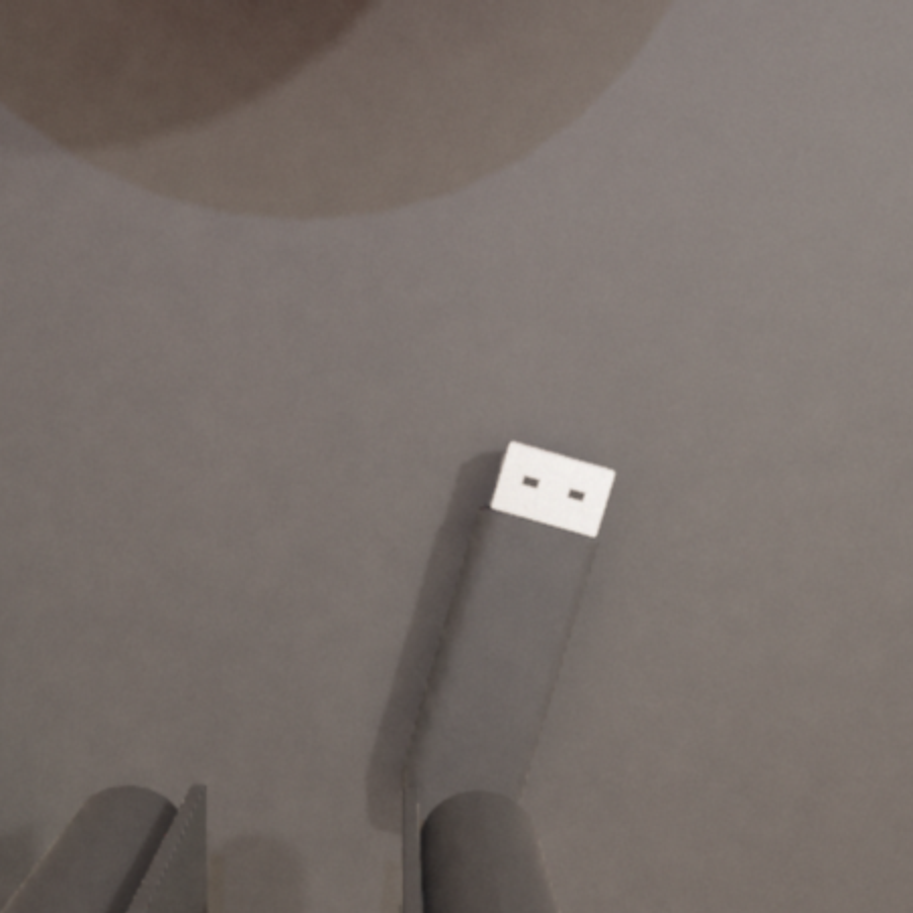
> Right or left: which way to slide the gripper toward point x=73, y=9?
left
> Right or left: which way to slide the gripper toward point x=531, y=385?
right
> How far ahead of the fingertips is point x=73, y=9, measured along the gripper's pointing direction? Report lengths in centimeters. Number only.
2.5
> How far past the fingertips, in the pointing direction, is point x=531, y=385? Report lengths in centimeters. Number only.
2.7
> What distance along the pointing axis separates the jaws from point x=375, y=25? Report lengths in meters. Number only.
0.027
